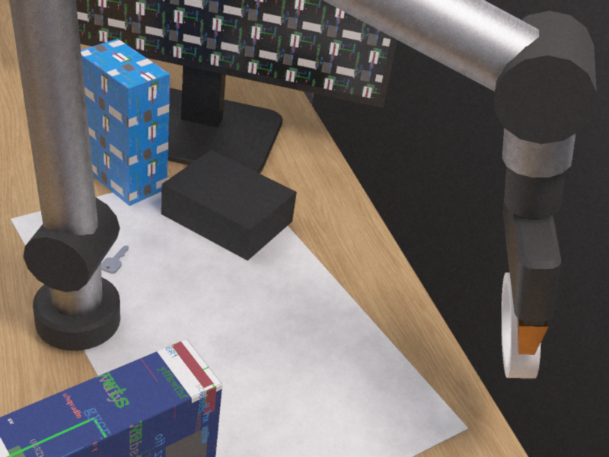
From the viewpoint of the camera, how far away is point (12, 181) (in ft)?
3.538

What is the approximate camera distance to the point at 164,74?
99.0cm

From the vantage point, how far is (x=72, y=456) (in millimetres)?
612

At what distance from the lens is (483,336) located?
1502 mm

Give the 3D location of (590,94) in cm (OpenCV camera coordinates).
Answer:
(19.0, -8.9, 56.5)

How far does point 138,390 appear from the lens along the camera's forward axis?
660mm

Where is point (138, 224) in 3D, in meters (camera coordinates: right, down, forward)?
(-0.203, -0.005, 1.042)

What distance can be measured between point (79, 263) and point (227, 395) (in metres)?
0.198

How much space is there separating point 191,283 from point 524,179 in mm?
457

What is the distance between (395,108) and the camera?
1729mm

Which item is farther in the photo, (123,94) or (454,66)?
(123,94)

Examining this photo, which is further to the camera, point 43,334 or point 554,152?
point 43,334

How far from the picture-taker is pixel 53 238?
0.788 meters

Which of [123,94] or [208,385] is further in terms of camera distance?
[123,94]

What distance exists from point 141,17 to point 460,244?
2.375 ft

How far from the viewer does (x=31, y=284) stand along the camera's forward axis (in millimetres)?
944

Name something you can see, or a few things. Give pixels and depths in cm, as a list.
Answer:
- box [126,119]: 98.7 cm

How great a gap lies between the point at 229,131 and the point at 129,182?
213 mm
